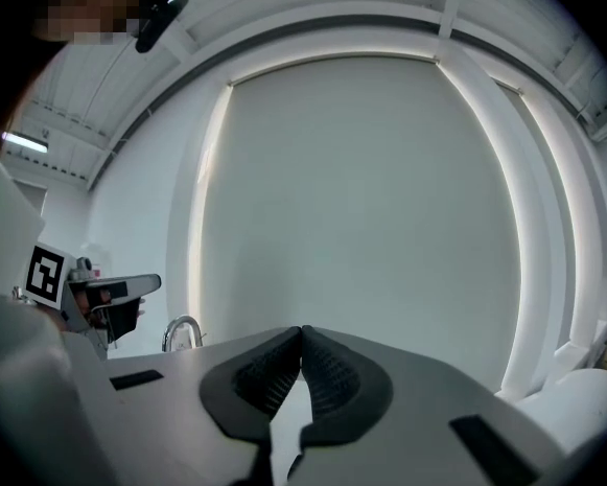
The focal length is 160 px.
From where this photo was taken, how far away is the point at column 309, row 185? The point at column 309, row 185 sits about 0.628 m away.
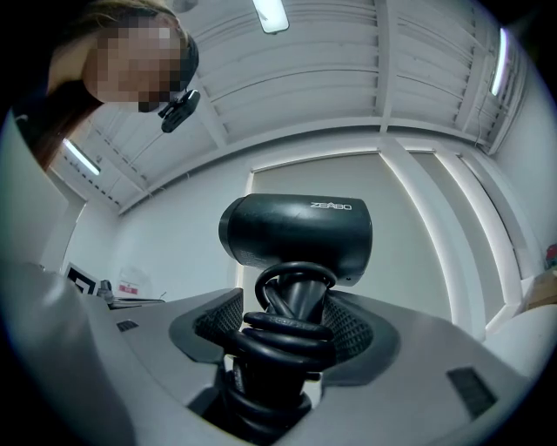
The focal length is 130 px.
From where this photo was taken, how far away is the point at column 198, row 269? The point at column 198, row 269 sits about 0.996 m away.
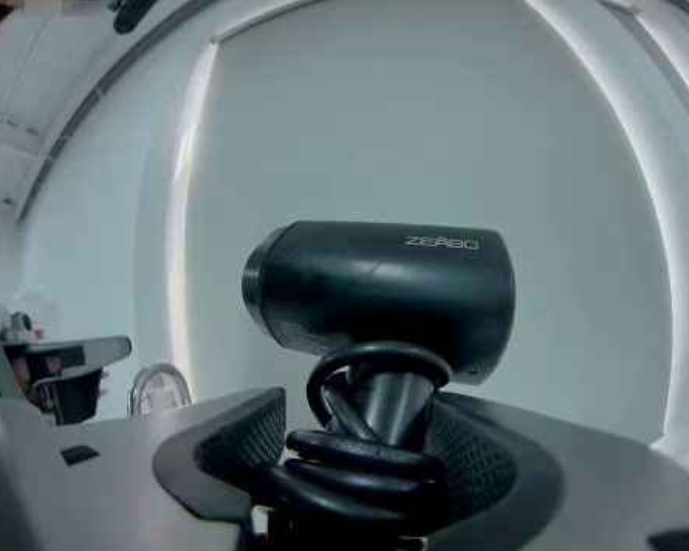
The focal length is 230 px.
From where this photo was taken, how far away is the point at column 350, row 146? The point at column 350, row 146 sits about 0.610 m away.
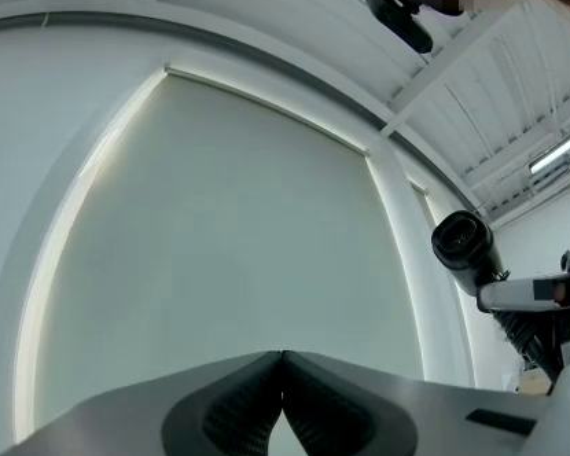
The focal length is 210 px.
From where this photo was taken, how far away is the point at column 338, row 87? The point at column 338, row 87 sits about 1.386 m away.
